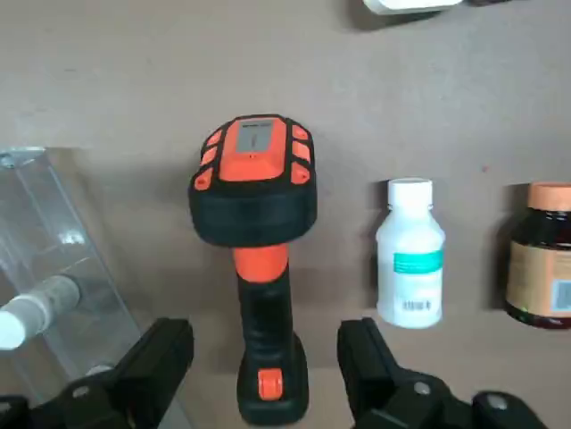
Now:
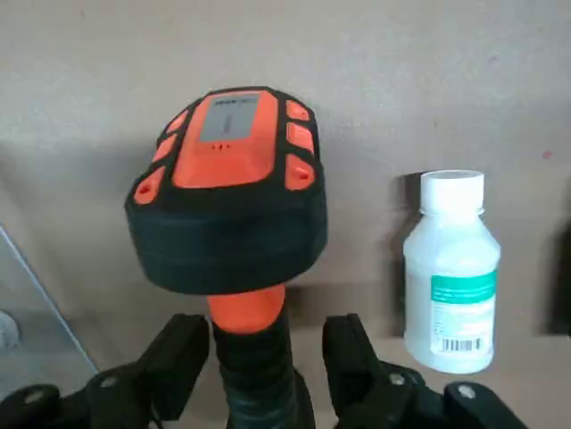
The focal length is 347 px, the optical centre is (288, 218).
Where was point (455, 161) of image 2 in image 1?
[415, 171]
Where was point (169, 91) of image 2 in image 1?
[206, 117]
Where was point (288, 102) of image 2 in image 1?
[293, 126]
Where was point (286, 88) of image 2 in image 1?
[292, 116]
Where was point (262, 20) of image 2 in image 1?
[275, 68]
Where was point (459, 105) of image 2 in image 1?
[417, 130]
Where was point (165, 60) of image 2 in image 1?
[205, 95]
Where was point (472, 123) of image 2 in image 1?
[427, 144]
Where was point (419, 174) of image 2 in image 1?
[387, 181]
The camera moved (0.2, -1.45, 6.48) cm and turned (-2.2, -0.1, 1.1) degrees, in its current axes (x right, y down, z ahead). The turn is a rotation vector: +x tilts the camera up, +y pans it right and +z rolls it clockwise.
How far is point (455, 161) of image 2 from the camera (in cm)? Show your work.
In image 1: (415, 171)
Lens distortion: small
Corrected for the turn = (415, 171) rotated by (2.2, 0.1, -1.1) degrees = (415, 155)
Shift in x = 415 - 455 = -40 px
Pixels from centre = 415 - 288 = 127 px
Depth = (focal length * move right - pixels from centre * move ahead) / shift = (347 * 0.2 - 127 * 6.48) / (-40) = (69.4 - 822.96) / (-40) = -753.56 / (-40) = 18.8 cm
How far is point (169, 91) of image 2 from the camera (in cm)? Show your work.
In image 1: (206, 117)
Lens distortion: small
Corrected for the turn = (206, 117) rotated by (2.2, 0.1, -1.1) degrees = (204, 104)
Shift in x = 204 - 169 = 35 px
Pixels from centre = 204 - 288 = -84 px
Depth = (focal length * move right - pixels from centre * move ahead) / shift = (347 * 0.2 - (-84) * 6.48) / 35 = (69.4 - (-544.32)) / 35 = 613.72 / 35 = 17.5 cm
